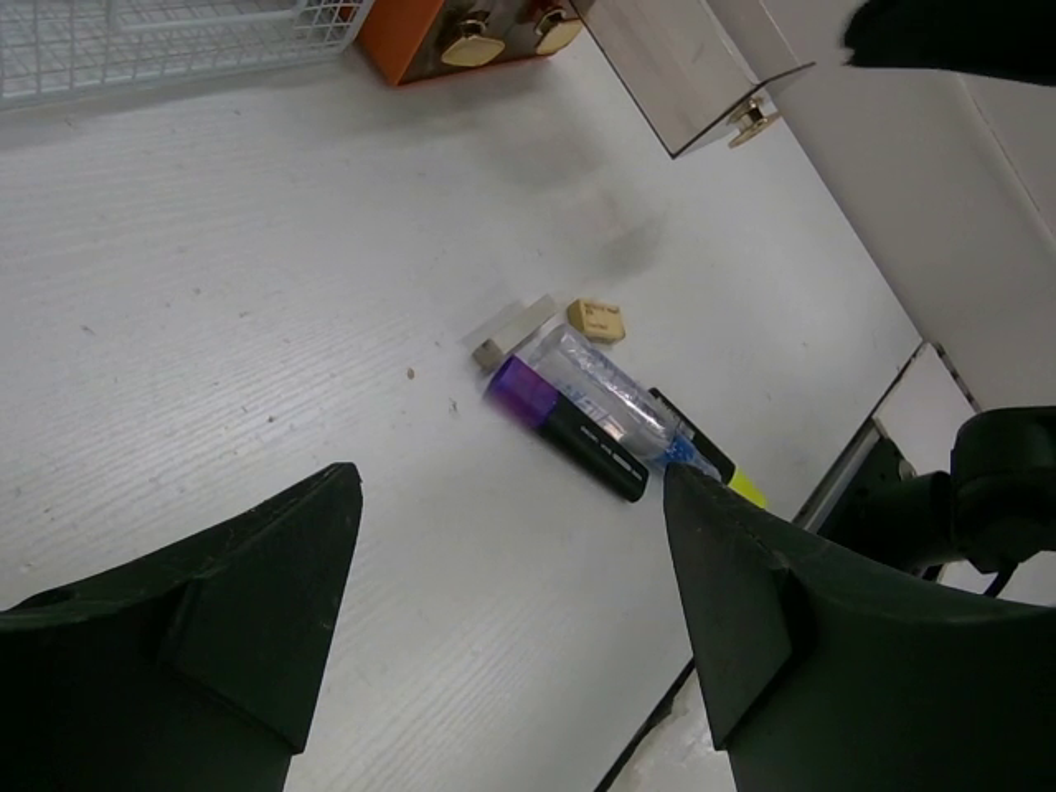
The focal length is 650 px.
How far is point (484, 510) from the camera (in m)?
0.31
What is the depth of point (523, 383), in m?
0.33
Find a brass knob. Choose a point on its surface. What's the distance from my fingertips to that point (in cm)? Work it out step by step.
Where the fingertips would meet: at (507, 476), depth ≈ 14.9 cm
Brass knob: at (471, 48), depth ≈ 36.7 cm
Ahead = object depth − fingertip depth = 36.7 − 14.9 = 21.8 cm
Right of the fingertips ≈ -2.9 cm
Down from the fingertips ≈ -22.0 cm
Straight-line distance = √(ahead² + right² + down²) = √(21.8² + (-2.9)² + (-22.0)²) = 31.1 cm
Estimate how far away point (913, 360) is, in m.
0.64
